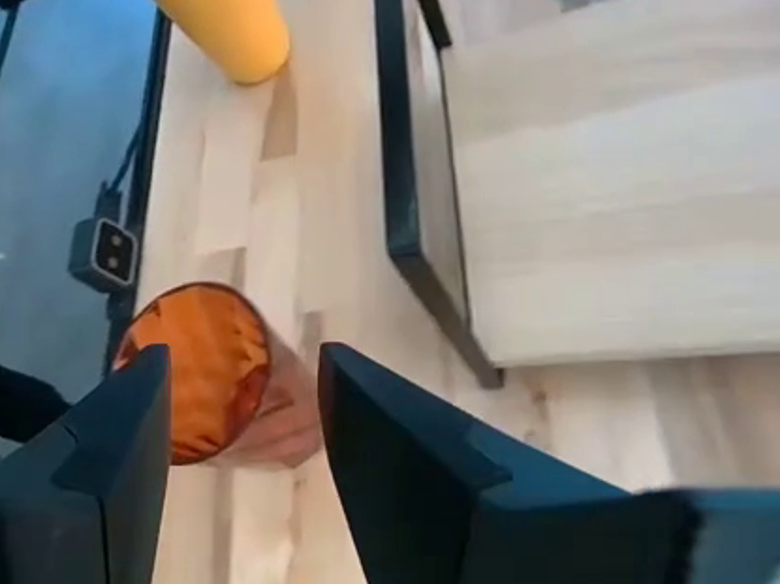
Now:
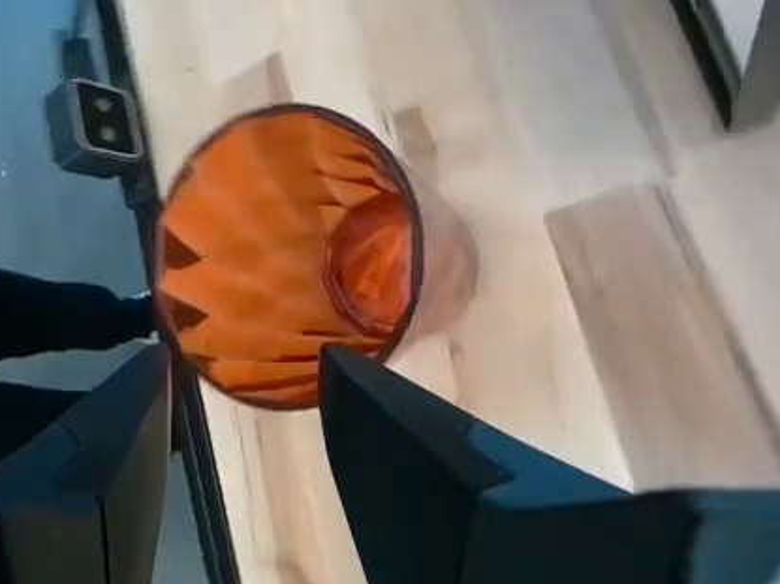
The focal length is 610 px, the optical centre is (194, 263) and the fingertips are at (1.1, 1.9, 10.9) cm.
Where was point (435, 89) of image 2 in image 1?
[333, 306]
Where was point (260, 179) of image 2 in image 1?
[201, 326]
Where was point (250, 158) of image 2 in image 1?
[197, 310]
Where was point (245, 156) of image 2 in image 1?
[193, 308]
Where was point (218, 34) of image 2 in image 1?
[209, 222]
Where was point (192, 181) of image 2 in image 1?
[156, 312]
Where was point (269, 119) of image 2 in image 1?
[212, 290]
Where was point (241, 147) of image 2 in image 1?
[192, 301]
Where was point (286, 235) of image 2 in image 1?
[210, 369]
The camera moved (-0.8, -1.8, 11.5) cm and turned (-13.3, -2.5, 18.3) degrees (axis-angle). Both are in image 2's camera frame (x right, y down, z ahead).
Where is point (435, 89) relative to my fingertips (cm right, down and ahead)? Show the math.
Match in image 1: (333, 306)
Lens distortion: small
Corrected for the turn = (333, 306) rotated by (13.3, 2.5, -18.3) degrees = (348, 114)
Parallax in x = 348 − 435 = -87 px
Pixels from centre = 348 − 194 = 154 px
Depth = (focal length × move right − pixels from centre × move ahead) ÷ parallax = (610 × (-0.8) − 154 × 11.5) ÷ (-87) = (-488 − 1771) ÷ (-87) = -2259 ÷ (-87) = 26.0 cm
Right of the camera = (x − centre x) × depth ÷ focal length = (435 − 194) × 26.0 ÷ 610 = 10.3 cm
Down from the camera = (y − centre y) × depth ÷ focal length = (89 − 263) × 26.0 ÷ 610 = -7.4 cm
From the fingertips = (right, down, depth) − fingertips = (10.3, -7.4, 26.0) − (1.1, 1.9, 10.9) = (9.2, -9.3, 15.1) cm
If I closed now, would that point be between the fingertips? no
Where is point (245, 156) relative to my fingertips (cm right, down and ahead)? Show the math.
Match in image 1: (193, 308)
Lens distortion: small
Corrected for the turn = (193, 308) rotated by (13.3, 2.5, -18.3) degrees = (211, 162)
Parallax in x = 211 − 245 = -34 px
Pixels from centre = 211 − 194 = 17 px
Depth = (focal length × move right − pixels from centre × move ahead) ÷ parallax = (610 × (-0.8) − 17 × 11.5) ÷ (-34) = (-488 − 195.5) ÷ (-34) = -683.5 ÷ (-34) = 20.1 cm
Right of the camera = (x − centre x) × depth ÷ focal length = (245 − 194) × 20.1 ÷ 610 = 1.7 cm
Down from the camera = (y − centre y) × depth ÷ focal length = (156 − 263) × 20.1 ÷ 610 = -3.5 cm
From the fingertips = (right, down, depth) − fingertips = (1.7, -3.5, 20.1) − (1.1, 1.9, 10.9) = (0.6, -5.4, 9.2) cm
If I closed now, would that point be between the fingertips? no
